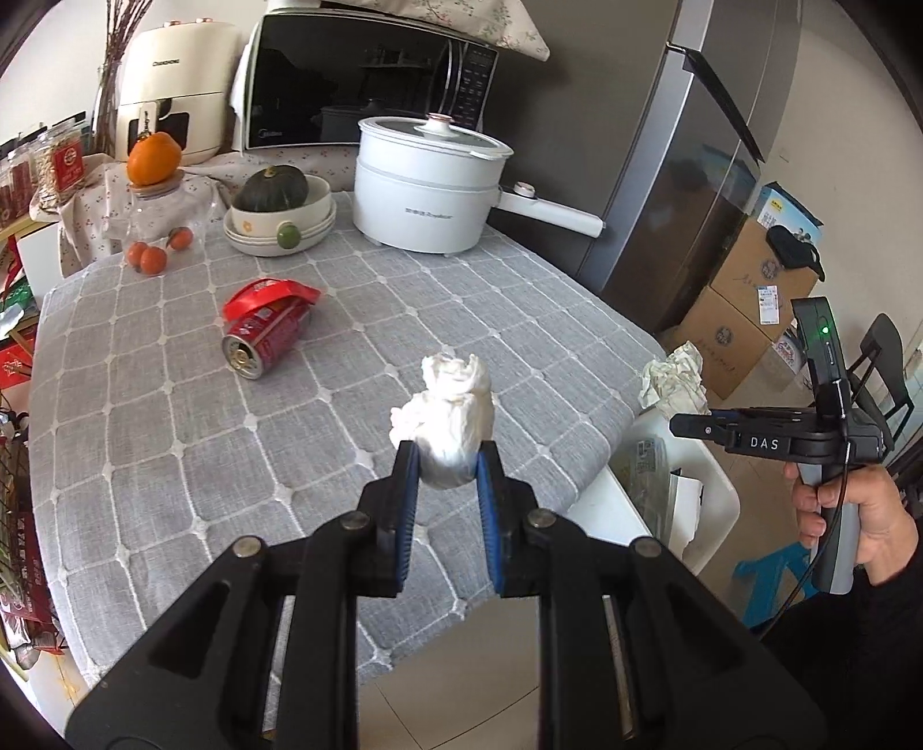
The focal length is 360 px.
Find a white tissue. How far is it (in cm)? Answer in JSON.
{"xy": [450, 417], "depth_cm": 12.1}
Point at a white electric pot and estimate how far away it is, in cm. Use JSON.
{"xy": [427, 191], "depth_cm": 42.7}
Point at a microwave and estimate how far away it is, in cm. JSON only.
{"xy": [325, 68], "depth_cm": 39.6}
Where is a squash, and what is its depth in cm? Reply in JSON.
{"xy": [277, 188], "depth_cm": 39.2}
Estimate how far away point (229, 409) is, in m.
0.259
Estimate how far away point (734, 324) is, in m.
0.913
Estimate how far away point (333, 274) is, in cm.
43.1
